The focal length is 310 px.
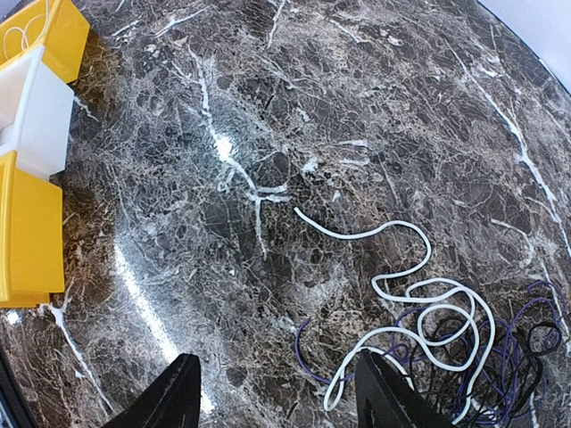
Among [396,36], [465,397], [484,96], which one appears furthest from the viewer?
[396,36]

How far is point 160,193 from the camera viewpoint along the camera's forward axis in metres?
0.241

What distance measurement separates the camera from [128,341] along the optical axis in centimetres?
21.6

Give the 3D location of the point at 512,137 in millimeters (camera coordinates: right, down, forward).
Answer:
(223, -73, 224)

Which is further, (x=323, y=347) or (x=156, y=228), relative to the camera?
(x=156, y=228)

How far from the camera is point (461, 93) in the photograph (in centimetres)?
23.8

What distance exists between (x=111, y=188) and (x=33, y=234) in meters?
0.083

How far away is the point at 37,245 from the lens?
0.666 ft

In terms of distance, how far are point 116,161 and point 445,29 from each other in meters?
0.364

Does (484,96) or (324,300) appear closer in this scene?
(324,300)

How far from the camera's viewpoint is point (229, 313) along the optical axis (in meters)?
0.215

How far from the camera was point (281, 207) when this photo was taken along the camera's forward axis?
9.02 inches

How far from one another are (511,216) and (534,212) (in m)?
0.031

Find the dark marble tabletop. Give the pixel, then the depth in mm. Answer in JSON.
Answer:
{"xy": [268, 134], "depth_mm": 244}

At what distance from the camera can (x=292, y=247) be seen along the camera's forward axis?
22.2cm

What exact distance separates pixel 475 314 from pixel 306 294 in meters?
0.137

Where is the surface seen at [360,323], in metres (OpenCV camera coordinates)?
(0.060, 0.078, 0.205)

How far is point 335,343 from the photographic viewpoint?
0.668 feet
